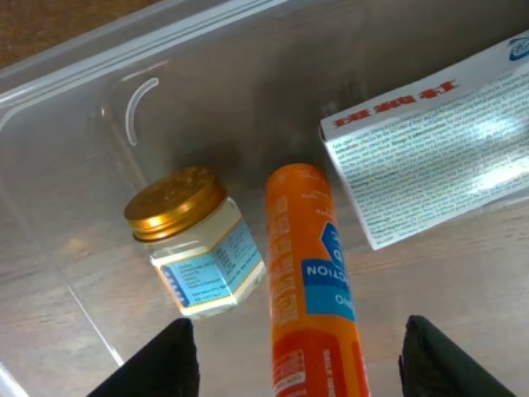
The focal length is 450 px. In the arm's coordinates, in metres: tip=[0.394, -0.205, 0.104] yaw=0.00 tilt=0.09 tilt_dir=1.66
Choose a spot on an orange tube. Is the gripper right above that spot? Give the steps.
Orange tube: pixel (294, 195)
Where the gripper would land: (303, 203)
Offset right in the image ≈ -0.003 m
Offset up in the image ≈ 0.001 m
Image right, in the arm's axes = (cos(yaw), sin(yaw)) = (cos(0.00), sin(0.00)) = (1.000, 0.000)
Image up, in the arm's axes = (-sin(yaw), cos(yaw)) = (0.000, 1.000)
Move = offset right · image right + offset up · image up = -0.003 · (1.000, 0.000) + 0.001 · (0.000, 1.000) = (-0.003, 0.001) m
New position = tip + move = (0.394, -0.205) + (-0.003, 0.001) = (0.391, -0.204) m
Distance to move = √((-0.003)² + 0.001²) = 0.003 m
Lined up (within 0.02 m)? 0.003 < 0.02, so yes
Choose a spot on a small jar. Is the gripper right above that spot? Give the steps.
Small jar: pixel (181, 215)
Where the gripper would land: (303, 203)
Offset right in the image ≈ -0.044 m
Offset up in the image ≈ -0.003 m
Image right, in the arm's axes = (cos(yaw), sin(yaw)) = (cos(0.00), sin(0.00)) = (1.000, 0.000)
Image up, in the arm's axes = (-sin(yaw), cos(yaw)) = (0.000, 1.000)
Move = offset right · image right + offset up · image up = -0.044 · (1.000, 0.000) + (-0.003) · (0.000, 1.000) = (-0.044, -0.003) m
New position = tip + move = (0.394, -0.205) + (-0.044, -0.003) = (0.350, -0.208) m
Distance to move = √((-0.044)² + (-0.003)²) = 0.044 m
Lined up (within 0.02 m)? 0.044 ≥ 0.02, so no
